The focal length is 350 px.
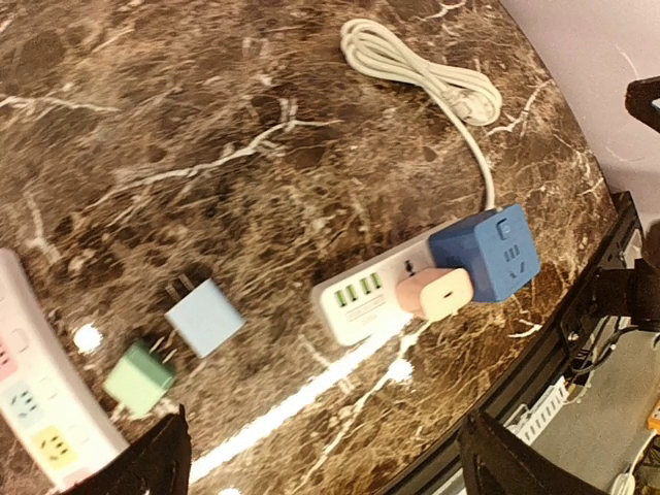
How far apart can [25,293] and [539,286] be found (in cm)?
51.0

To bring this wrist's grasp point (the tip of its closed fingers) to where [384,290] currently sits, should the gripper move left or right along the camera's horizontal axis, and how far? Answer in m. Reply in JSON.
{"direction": "right", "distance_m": 0.046}

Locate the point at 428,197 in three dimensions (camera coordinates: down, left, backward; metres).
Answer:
(-0.049, -0.101, -0.322)

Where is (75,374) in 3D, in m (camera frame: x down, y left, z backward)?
(0.101, 0.196, -0.224)

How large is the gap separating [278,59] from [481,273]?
0.251 m

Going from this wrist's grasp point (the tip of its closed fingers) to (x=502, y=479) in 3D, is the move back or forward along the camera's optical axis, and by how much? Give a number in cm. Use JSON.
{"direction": "back", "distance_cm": 2.6}

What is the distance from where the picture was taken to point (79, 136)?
9.50 inches

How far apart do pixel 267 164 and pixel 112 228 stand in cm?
13.7

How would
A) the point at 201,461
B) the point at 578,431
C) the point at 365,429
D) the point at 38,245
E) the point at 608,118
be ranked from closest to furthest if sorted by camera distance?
the point at 38,245 → the point at 201,461 → the point at 365,429 → the point at 578,431 → the point at 608,118

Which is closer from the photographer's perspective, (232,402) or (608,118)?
(232,402)

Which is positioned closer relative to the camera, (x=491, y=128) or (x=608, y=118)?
(x=491, y=128)

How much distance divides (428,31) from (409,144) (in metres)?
0.157

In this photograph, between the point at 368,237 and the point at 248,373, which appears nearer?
the point at 248,373

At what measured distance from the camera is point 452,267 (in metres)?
0.264

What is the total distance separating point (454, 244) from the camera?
25.1 centimetres

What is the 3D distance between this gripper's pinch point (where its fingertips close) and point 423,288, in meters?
0.161

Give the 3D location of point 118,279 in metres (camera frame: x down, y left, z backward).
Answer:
(0.024, 0.159, -0.246)

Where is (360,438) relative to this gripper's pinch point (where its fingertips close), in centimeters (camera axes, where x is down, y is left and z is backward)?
(11.9, -3.3, -19.8)

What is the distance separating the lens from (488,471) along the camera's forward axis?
7.5 cm

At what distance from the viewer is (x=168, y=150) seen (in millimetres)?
262

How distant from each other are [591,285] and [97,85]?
0.601m

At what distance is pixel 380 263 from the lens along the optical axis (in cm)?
27.3

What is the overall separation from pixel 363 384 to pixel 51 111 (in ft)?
1.214

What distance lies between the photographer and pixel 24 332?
0.195 meters

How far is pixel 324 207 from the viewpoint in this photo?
29.5 centimetres

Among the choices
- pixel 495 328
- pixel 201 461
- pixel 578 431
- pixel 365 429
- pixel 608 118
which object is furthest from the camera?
pixel 608 118

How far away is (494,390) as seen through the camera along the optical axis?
13.09 inches
